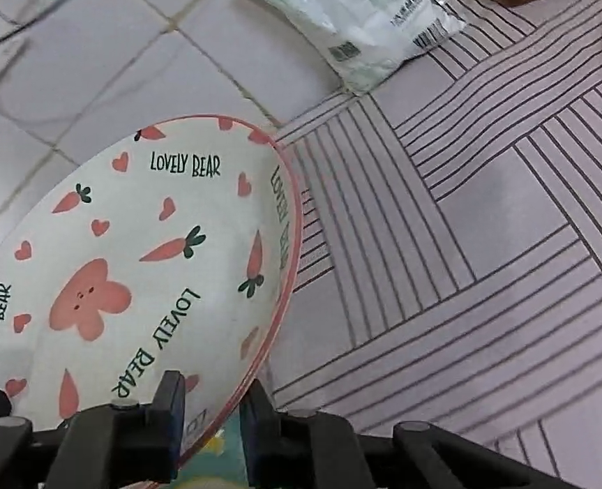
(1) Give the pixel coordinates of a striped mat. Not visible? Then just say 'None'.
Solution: [529, 236]
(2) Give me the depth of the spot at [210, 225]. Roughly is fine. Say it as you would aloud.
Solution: Twenty centimetres
